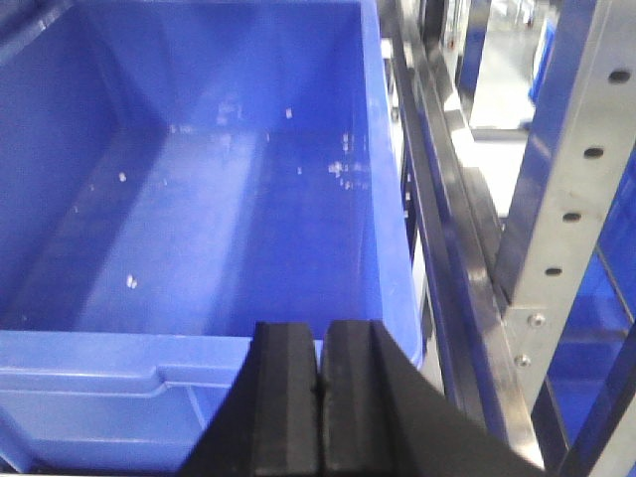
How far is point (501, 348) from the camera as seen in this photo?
0.377 m

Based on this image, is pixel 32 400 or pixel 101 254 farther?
pixel 101 254

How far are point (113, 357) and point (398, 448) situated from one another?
177 millimetres

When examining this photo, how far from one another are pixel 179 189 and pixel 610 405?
0.480 metres

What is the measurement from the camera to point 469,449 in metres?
0.068

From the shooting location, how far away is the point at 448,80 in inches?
29.10

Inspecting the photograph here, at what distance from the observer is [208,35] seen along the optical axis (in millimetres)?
570

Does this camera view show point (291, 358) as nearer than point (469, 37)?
Yes

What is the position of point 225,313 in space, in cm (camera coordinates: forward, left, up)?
(43.1, 8.2, -8.1)

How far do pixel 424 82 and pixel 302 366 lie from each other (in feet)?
2.254

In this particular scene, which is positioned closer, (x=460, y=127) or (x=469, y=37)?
(x=460, y=127)

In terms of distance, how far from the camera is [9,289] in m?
0.438

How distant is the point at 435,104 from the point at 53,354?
57.7cm

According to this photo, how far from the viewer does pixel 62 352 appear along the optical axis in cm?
21.6

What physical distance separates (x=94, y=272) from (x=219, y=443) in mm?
439

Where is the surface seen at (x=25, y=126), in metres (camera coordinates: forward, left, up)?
(0.460, 0.273, 0.088)

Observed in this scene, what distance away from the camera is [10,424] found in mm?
288

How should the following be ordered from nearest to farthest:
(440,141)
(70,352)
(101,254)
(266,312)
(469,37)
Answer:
(70,352), (266,312), (101,254), (440,141), (469,37)

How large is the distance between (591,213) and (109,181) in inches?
19.08

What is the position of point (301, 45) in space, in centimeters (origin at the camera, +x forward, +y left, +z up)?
(57.3, 2.0, 20.4)

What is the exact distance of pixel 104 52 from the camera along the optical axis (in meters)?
0.586

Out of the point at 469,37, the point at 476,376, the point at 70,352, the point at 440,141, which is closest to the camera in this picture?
the point at 70,352

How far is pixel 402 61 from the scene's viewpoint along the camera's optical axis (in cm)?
82.5
